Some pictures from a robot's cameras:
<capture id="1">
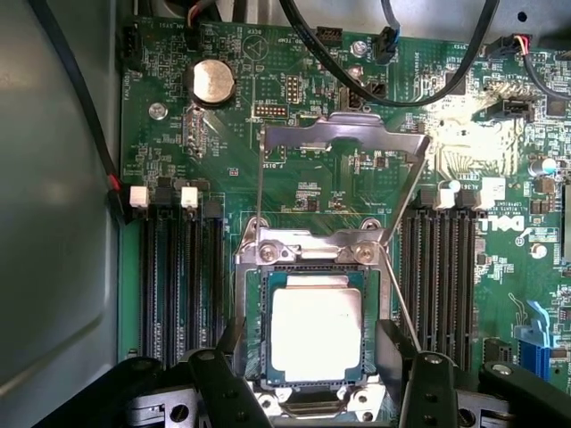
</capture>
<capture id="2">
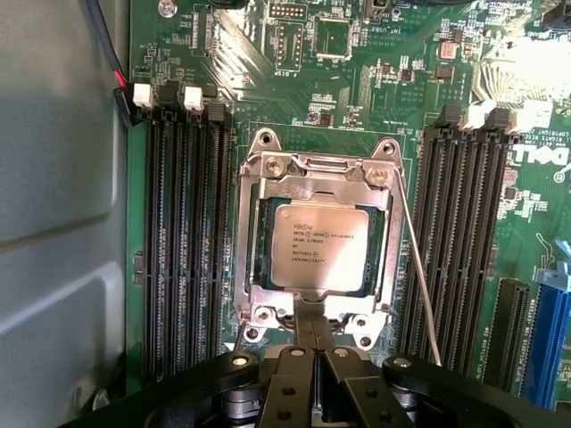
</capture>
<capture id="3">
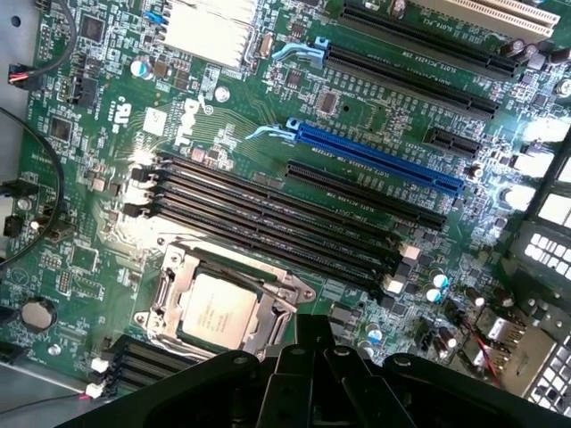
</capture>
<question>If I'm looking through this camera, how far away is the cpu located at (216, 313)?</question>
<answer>about 21.0 centimeters</answer>
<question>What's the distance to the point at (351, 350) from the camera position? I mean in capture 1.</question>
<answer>about 16.4 centimeters</answer>
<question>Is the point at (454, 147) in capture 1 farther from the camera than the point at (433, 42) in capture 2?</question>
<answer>yes</answer>
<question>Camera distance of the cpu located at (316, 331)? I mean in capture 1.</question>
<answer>about 16.2 centimeters</answer>
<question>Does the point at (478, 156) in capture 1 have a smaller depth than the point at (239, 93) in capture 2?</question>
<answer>no</answer>
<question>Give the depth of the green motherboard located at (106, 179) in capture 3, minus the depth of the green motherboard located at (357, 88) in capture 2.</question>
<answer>4.9 centimeters</answer>
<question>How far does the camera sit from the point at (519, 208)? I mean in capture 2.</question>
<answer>about 16.4 centimeters</answer>
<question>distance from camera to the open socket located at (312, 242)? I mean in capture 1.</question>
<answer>about 16.4 centimeters</answer>
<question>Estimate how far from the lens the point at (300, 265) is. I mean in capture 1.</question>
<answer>about 16.3 centimeters</answer>
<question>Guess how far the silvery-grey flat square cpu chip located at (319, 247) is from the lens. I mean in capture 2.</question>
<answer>about 15.8 centimeters</answer>
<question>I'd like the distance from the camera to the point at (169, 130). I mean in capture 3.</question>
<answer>about 19.5 centimeters</answer>
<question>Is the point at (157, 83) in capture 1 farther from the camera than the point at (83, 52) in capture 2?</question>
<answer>yes</answer>
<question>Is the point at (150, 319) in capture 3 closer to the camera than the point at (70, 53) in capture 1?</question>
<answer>no</answer>
